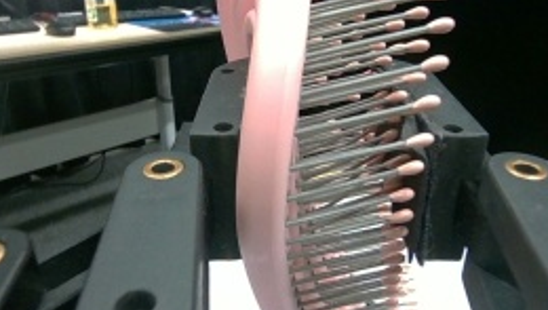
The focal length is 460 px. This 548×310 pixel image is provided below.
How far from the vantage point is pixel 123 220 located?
2.60 inches

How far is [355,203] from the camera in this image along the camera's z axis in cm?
9.3

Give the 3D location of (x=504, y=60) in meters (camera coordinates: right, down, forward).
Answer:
(0.574, -0.235, 1.099)

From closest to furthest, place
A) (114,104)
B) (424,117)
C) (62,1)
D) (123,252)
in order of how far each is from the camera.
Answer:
(123,252)
(424,117)
(62,1)
(114,104)

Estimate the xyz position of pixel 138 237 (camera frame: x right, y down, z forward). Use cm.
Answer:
(-1.8, 1.1, 6.3)

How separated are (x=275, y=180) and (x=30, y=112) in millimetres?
1826

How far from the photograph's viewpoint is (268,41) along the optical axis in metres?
0.075

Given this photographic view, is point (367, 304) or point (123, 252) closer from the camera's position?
point (123, 252)

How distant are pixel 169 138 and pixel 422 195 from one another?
5.896 feet

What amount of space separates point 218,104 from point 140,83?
1882 mm

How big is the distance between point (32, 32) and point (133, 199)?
1439mm

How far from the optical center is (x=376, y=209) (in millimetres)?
93

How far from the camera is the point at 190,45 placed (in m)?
1.230

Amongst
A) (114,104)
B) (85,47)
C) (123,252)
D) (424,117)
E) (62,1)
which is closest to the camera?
(123,252)

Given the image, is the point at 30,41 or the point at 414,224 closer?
the point at 414,224

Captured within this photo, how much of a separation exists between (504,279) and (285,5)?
0.060m

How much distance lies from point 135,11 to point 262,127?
165.7cm

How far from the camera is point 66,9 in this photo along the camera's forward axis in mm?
1535

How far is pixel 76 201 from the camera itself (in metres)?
1.869

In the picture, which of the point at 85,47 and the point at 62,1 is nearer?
the point at 85,47

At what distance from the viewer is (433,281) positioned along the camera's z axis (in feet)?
1.434

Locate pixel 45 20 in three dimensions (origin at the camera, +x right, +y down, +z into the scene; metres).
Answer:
(-0.703, -0.416, 1.394)

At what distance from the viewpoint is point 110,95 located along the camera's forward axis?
182.4 cm
